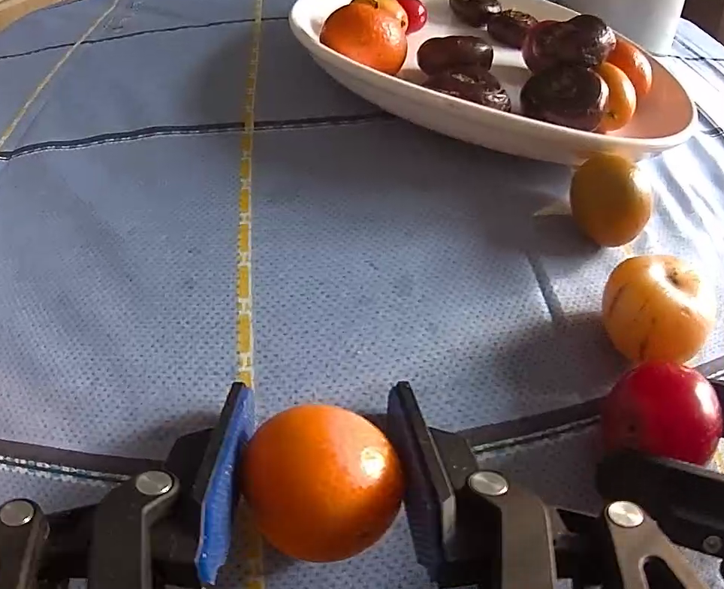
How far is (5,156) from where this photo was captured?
0.637 ft

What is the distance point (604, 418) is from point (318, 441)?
0.084m

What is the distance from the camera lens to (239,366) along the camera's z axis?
5.33 inches

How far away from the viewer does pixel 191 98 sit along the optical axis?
229mm

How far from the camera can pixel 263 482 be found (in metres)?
0.091

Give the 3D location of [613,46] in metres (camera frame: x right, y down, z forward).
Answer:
(0.142, -0.133, 0.200)

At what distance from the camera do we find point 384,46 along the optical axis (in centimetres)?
20.1

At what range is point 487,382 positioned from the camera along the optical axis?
13.8 cm

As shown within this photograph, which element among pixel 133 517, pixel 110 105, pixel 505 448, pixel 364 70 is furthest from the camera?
pixel 110 105

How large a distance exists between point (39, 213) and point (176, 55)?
0.162 meters

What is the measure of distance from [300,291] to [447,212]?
0.230ft

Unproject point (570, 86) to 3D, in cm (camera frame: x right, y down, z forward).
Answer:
(10.3, -9.9, 19.1)

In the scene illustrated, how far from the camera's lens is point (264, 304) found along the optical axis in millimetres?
150

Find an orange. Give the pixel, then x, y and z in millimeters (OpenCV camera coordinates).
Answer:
[323, 482], at (-7, 38, 87)

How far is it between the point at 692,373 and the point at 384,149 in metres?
0.158

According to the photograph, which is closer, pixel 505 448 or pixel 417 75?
pixel 505 448

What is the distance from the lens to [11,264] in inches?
5.95

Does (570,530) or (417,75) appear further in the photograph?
(417,75)
